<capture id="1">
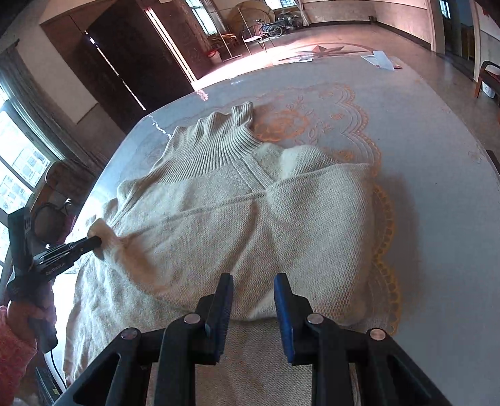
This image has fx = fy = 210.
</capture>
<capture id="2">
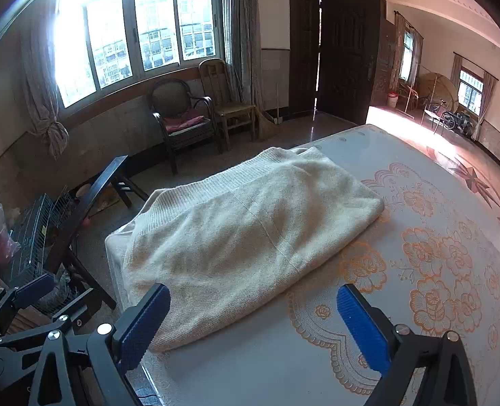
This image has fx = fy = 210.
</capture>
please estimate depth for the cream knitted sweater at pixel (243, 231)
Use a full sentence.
The cream knitted sweater at pixel (243, 231) lies at roughly 29 centimetres from the camera.

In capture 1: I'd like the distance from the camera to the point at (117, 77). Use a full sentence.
Along the camera's viewing axis, the point at (117, 77) is 229 centimetres out.

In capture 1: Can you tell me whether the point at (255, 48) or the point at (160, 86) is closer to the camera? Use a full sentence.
Of the two, the point at (255, 48) and the point at (160, 86), the one nearest the camera is the point at (160, 86).

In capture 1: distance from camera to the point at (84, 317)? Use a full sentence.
The estimated depth of the point at (84, 317) from the camera is 24 centimetres.

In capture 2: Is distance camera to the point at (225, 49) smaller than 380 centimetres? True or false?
True

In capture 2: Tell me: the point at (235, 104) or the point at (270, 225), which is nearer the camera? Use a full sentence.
Between the point at (235, 104) and the point at (270, 225), the lens is nearest to the point at (270, 225).

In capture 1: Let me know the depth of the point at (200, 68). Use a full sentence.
The z-distance from the camera to the point at (200, 68) is 394 centimetres.

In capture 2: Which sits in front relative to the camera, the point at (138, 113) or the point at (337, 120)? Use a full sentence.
Of the point at (138, 113) and the point at (337, 120), the shallower in depth is the point at (138, 113).

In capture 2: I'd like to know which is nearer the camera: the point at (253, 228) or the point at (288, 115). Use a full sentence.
Of the point at (288, 115) and the point at (253, 228), the one nearer the lens is the point at (253, 228).

